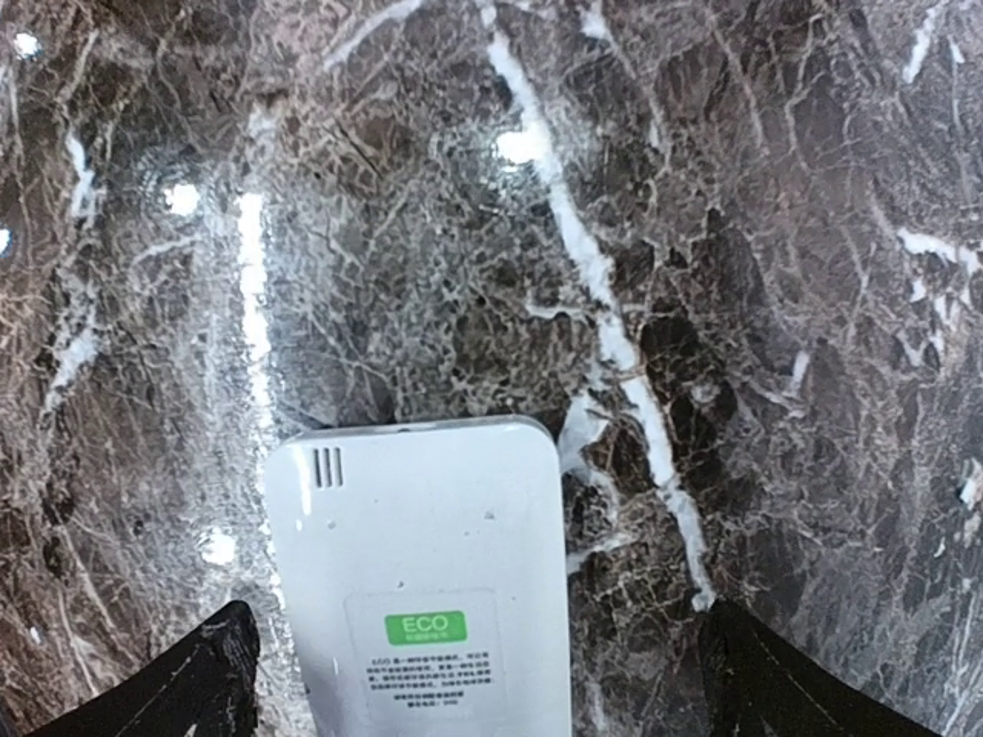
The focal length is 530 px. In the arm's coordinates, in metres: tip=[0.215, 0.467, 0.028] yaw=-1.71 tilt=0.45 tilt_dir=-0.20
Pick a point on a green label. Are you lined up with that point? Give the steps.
Green label: pixel (432, 628)
Going straight down, the gripper lands at: (479, 637)
Offset right in the image ~ -0.009 m
Offset up in the image ~ 0.005 m
Image right, in the arm's axes = (cos(yaw), sin(yaw)) = (cos(-1.71), sin(-1.71)) = (-0.139, -0.990)
Image up, in the arm's axes = (-sin(yaw), cos(yaw)) = (0.990, -0.139)
Move = offset right * image right + offset up * image up = -0.009 * (-0.139, -0.990) + 0.005 * (0.990, -0.139) = (0.006, 0.008) m
Target = tip + move = (0.215, 0.467) + (0.006, 0.008) = (0.221, 0.475) m
Distance to move = sqrt(0.006**2 + 0.008**2) = 0.010 m
Lined up (within 0.02 m)? 0.010 < 0.02, so yes
